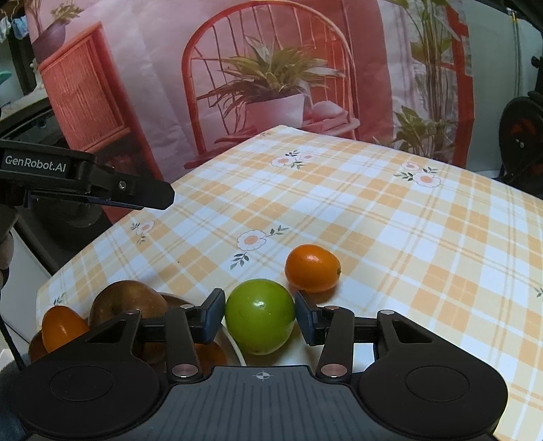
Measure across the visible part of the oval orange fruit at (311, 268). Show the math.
True span ~ 4.0 cm
Edges: (286, 261), (339, 277)
Apparent span = sqrt((339 - 286)**2 + (277 - 261)**2) = 55 px
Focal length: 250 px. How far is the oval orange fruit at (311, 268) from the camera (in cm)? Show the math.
Distance from the camera = focal length * true span / apparent span = 250 * 4.0 / 55 = 18.2 cm
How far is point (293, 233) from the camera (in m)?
0.25
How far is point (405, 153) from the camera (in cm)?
32.5
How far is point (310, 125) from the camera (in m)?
0.57
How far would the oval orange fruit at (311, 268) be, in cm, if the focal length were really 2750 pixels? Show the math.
Distance from the camera = focal length * true span / apparent span = 2750 * 4.0 / 55 = 200.0 cm
